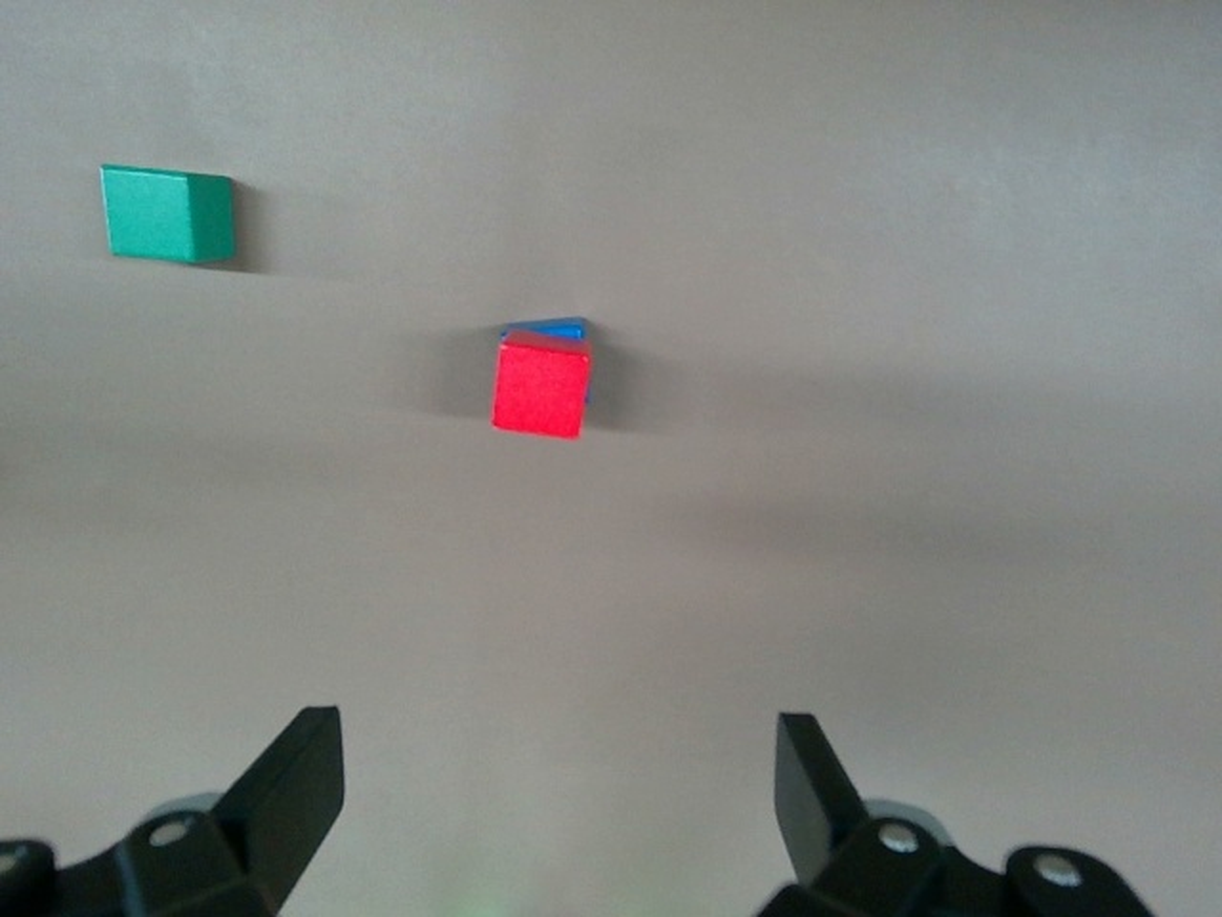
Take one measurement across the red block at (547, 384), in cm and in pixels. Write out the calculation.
Real size ≈ 5.0 cm
Endpoints: (497, 377), (588, 390)
Size in the image = √((588 - 497)² + (390 - 377)²) = 92 px
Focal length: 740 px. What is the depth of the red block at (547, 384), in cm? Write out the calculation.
Depth = focal length × real size / size in the image = 740 × 5.0 / 92 = 40.2 cm
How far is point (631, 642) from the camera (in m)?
0.561
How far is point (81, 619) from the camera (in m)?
0.547
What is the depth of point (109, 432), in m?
0.505
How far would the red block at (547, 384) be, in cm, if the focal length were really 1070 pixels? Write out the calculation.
Depth = focal length × real size / size in the image = 1070 × 5.0 / 92 = 58.2 cm
